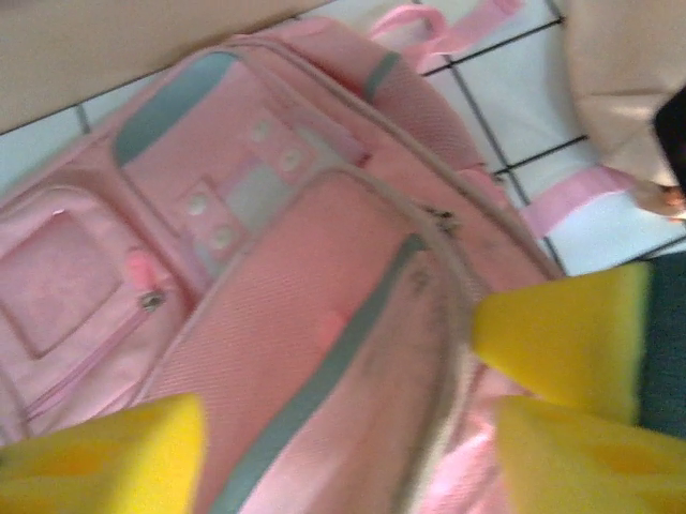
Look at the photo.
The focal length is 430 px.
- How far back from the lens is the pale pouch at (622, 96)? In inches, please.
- Maybe 11.9 in.
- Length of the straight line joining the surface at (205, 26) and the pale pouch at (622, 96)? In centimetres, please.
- Somewhere around 32.0 cm.
